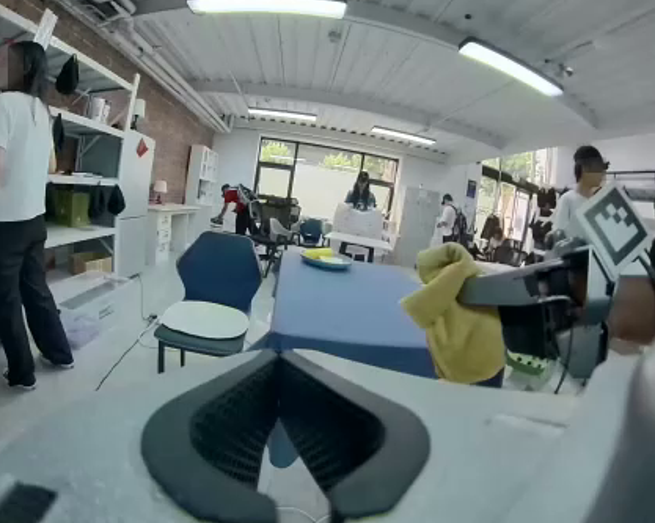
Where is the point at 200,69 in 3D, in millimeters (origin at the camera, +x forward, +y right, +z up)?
(2653, -1873, 3028)

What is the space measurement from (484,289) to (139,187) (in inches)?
105.11

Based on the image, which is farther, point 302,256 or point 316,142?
point 316,142

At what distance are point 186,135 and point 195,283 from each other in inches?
158.29

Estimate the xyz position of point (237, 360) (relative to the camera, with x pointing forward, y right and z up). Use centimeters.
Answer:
(9.3, -3.6, -4.3)

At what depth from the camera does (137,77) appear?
4.136 ft

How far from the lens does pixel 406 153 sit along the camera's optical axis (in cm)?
514.1

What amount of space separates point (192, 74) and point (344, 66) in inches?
97.80

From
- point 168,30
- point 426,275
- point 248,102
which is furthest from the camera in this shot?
point 248,102

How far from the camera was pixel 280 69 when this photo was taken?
2.799 m

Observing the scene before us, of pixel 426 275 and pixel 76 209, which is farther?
pixel 76 209

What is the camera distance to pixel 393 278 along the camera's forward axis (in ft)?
3.502

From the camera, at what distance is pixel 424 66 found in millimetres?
2426

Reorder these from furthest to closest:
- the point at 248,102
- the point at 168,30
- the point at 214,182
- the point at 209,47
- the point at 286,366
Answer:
1. the point at 214,182
2. the point at 248,102
3. the point at 209,47
4. the point at 168,30
5. the point at 286,366

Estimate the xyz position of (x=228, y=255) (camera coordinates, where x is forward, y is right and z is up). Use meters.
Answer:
(1.197, -0.528, 0.028)

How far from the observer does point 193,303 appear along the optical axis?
3.672 ft

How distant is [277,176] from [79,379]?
4705 mm

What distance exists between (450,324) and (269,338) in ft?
1.091

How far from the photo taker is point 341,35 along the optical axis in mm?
1993

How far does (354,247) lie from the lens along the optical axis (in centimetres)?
281.9

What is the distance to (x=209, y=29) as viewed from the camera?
5.709ft

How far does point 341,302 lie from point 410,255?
17.370 ft

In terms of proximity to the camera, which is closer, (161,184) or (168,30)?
(168,30)
